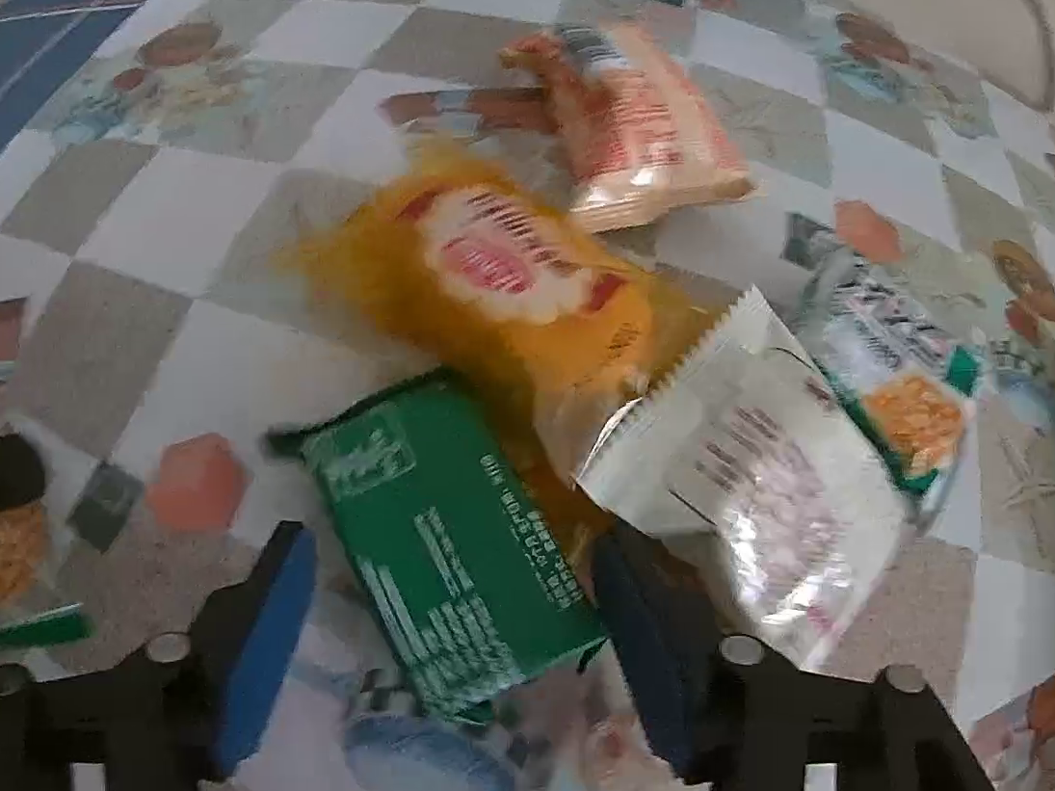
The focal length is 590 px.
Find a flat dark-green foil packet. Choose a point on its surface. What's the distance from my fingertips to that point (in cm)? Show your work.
Where the fingertips would meet: at (452, 539), depth ≈ 12.9 cm
Flat dark-green foil packet: at (452, 545), depth ≈ 11.4 cm
Forward = object depth - fingertip depth = 11.4 - 12.9 = -1.5 cm
Right of the fingertips ≈ 0.0 cm
Down from the fingertips ≈ -0.3 cm
Distance = sqrt(forward^2 + right^2 + down^2) = sqrt((-1.5)^2 + 0.0^2 + (-0.3)^2) = 1.5 cm
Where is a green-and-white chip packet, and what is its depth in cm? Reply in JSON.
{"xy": [890, 353], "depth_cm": 12.6}
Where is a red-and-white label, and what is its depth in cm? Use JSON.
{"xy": [495, 285], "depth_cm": 12.1}
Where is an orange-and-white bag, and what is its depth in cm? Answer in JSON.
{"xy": [640, 131], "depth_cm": 15.2}
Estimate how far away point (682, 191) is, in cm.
15.5
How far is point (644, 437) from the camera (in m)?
0.12
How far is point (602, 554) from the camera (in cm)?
10.5
